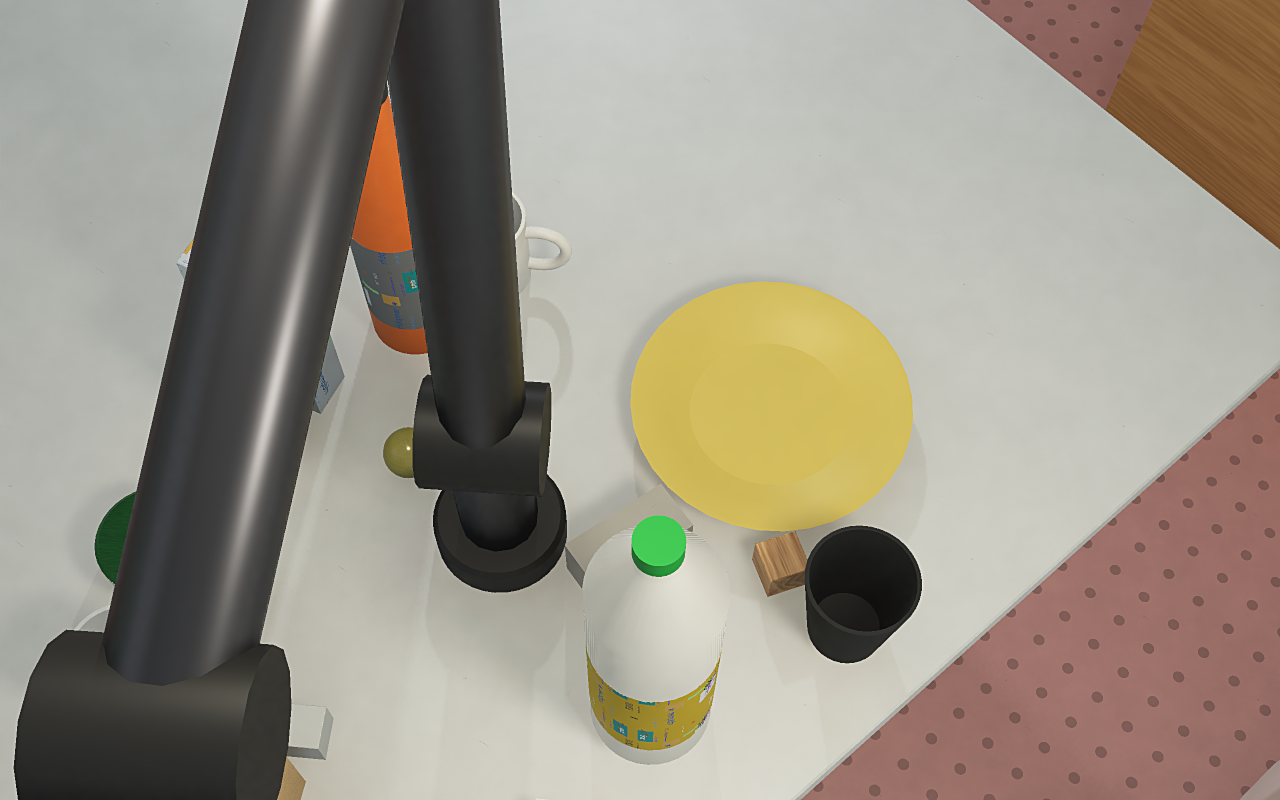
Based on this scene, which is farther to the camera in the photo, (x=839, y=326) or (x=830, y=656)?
(x=839, y=326)

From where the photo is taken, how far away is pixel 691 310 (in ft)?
4.00

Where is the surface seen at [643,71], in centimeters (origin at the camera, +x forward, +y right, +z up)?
(136.5, 0.3, 30.2)

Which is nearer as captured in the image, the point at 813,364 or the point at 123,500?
the point at 123,500

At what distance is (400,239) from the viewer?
1.08 meters

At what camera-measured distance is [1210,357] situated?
1.23m

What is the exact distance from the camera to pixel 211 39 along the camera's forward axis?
54.28 inches

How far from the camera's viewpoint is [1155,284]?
126.1 cm

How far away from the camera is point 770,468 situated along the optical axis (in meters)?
1.17

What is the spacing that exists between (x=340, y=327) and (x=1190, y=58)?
133.0 cm

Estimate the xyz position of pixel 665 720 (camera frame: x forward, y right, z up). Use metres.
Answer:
(0.968, 0.017, -0.209)

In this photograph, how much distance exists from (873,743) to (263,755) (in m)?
1.35

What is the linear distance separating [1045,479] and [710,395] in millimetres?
273

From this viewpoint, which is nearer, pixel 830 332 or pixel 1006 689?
pixel 830 332

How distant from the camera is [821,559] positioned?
1.06 meters

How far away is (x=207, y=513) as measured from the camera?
21.98 inches

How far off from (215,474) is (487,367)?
1.149ft

